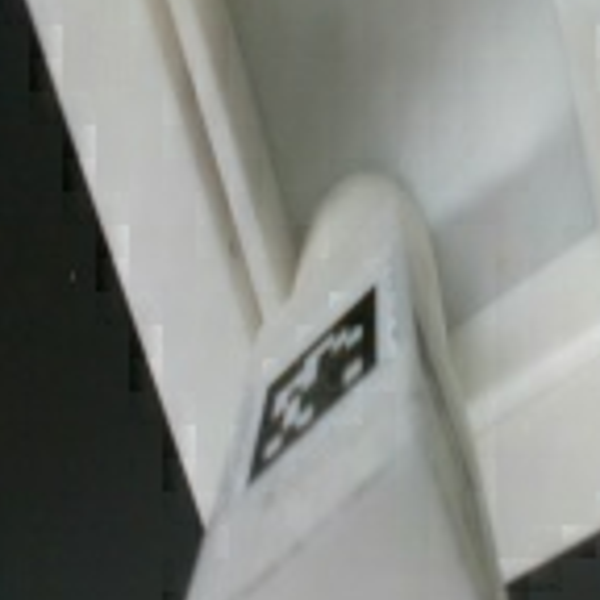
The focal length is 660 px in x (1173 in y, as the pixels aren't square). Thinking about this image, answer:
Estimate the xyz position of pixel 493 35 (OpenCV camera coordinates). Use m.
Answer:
(0.042, -0.032, 0.143)

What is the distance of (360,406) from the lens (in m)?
0.078

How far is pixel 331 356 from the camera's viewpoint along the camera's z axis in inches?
3.81

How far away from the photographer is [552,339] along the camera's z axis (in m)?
0.129

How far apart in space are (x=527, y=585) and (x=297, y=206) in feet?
0.266

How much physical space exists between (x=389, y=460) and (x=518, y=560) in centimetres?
8.0

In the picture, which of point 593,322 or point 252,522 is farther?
point 593,322

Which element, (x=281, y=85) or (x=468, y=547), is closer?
(x=468, y=547)

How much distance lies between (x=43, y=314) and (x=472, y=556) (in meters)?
0.129

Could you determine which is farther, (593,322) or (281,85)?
(281,85)

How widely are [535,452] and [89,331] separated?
0.107m

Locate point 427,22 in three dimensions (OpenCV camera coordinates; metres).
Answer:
(0.028, -0.034, 0.144)

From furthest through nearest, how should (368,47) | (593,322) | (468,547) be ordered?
(368,47)
(593,322)
(468,547)

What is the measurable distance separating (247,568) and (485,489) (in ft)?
0.242

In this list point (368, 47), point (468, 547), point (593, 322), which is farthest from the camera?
point (368, 47)

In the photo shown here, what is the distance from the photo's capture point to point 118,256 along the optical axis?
0.440 feet

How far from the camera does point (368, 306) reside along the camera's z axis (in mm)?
99

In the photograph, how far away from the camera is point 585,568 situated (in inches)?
6.45

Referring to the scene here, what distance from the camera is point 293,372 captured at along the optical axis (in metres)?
0.104

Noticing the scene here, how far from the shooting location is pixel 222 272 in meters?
0.134

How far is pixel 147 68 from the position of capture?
12.7 cm

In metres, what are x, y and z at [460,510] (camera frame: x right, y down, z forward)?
(0.017, 0.013, 0.070)

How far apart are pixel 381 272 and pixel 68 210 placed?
0.090 meters
